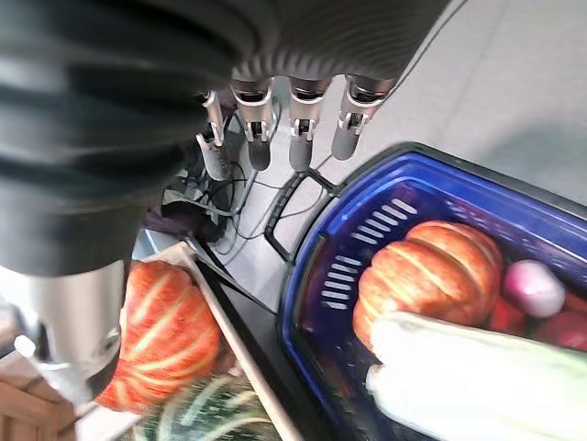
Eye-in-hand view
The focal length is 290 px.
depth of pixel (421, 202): 16 in.
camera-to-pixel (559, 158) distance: 22 in.
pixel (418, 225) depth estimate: 17 in.
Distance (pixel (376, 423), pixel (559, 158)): 25 in.
